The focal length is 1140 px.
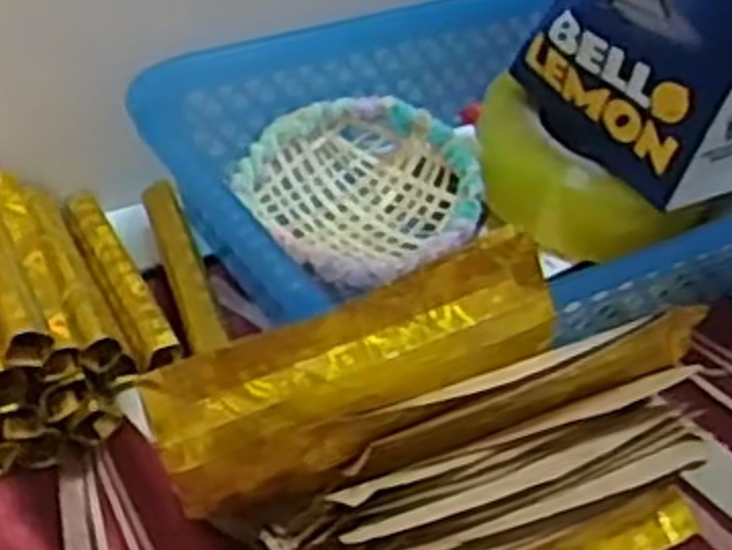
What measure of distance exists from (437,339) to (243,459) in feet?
0.268

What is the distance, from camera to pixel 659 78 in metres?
0.536

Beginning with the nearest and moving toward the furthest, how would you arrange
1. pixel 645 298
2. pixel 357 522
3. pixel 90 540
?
pixel 357 522 → pixel 90 540 → pixel 645 298

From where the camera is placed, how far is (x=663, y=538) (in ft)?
1.453

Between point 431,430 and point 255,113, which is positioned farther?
point 255,113

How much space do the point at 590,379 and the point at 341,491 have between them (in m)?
0.110

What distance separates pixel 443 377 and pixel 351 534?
6.8cm

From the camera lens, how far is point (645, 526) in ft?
1.445

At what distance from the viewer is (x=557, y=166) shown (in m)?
0.595

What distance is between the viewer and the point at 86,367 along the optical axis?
0.489 m

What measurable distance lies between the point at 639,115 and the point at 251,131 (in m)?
0.198

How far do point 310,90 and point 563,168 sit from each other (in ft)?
0.463

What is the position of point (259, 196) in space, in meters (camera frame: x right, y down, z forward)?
(-0.054, -0.040, 0.580)

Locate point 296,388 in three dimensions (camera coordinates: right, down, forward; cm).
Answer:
(-2.4, 4.0, 40.8)

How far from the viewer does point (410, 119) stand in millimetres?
614

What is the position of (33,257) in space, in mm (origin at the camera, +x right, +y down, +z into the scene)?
(-148, -8, 510)

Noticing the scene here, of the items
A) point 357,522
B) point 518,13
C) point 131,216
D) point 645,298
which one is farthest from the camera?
point 518,13

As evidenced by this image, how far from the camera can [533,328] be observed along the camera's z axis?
427 mm

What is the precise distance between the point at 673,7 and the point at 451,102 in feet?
0.626

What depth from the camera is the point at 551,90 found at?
588mm

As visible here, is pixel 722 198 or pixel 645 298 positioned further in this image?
pixel 722 198

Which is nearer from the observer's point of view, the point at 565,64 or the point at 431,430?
the point at 431,430

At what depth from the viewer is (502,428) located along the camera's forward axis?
1.434 feet
